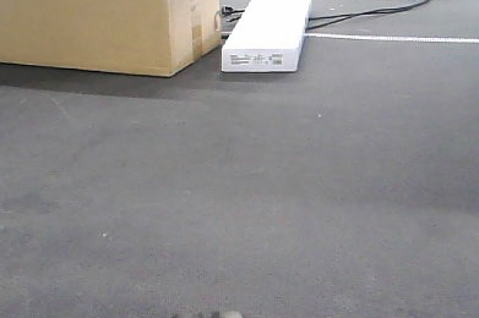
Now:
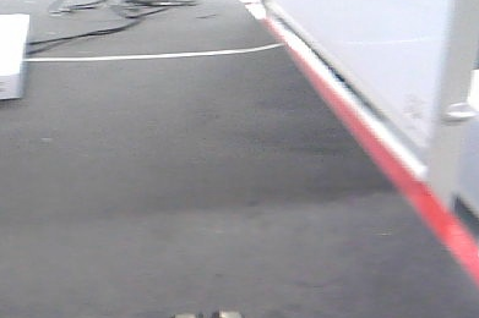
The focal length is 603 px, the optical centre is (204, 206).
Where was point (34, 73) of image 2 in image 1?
[313, 49]
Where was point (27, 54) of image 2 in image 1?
[308, 29]
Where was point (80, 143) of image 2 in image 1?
[353, 123]
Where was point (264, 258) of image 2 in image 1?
out of view
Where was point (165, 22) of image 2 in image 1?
[459, 4]
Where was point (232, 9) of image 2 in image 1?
out of view
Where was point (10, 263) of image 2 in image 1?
[277, 230]
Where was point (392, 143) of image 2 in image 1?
out of view
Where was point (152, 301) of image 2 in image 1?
[418, 300]
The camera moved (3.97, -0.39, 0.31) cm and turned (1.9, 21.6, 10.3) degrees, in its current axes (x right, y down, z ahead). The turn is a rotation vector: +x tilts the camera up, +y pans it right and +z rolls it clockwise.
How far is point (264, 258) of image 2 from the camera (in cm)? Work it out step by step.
Match in image 1: out of view, so can't triangulate
Estimated depth ≈ 59.9 cm
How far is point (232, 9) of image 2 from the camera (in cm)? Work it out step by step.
Match in image 1: out of view, so can't triangulate
Estimated depth ≈ 179.8 cm
